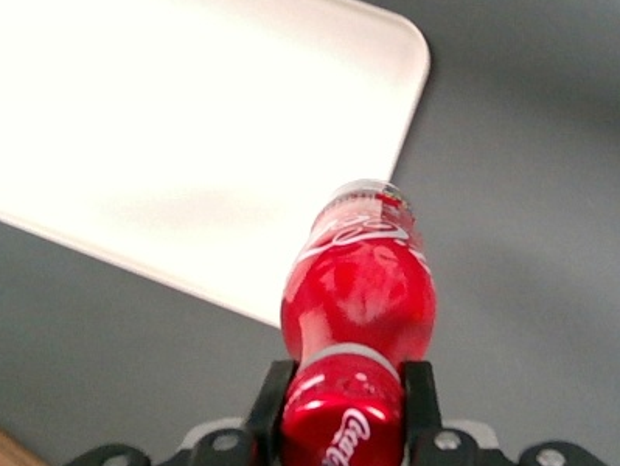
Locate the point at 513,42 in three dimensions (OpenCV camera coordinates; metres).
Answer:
(0.160, -0.150, 0.448)

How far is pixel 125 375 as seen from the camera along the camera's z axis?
53.9 centimetres

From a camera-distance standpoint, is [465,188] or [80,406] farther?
[80,406]

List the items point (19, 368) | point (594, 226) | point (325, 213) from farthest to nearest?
point (19, 368) > point (594, 226) > point (325, 213)

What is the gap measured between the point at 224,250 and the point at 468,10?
27.7cm

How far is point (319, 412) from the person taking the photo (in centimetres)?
12.3

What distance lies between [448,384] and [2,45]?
46.5cm

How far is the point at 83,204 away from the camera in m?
0.523

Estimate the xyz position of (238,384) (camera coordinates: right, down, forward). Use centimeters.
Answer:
(-5.8, 12.6, 52.3)

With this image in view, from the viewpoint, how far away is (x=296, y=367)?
0.153 m

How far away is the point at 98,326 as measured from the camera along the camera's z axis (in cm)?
53.7

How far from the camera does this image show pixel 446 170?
1.544 ft

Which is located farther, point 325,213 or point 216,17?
point 216,17

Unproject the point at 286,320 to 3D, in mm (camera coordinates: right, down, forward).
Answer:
(-6, 26, 183)

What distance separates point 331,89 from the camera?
47.5cm

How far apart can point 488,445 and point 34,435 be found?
0.540 m

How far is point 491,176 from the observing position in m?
0.465

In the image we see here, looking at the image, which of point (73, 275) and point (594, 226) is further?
point (73, 275)

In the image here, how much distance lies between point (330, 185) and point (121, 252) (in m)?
0.184

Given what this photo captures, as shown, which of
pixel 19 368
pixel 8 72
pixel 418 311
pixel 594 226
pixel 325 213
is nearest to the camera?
pixel 418 311

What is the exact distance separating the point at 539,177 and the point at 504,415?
19.8cm

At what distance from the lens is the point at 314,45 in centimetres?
47.3

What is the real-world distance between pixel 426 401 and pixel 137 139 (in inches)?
16.93
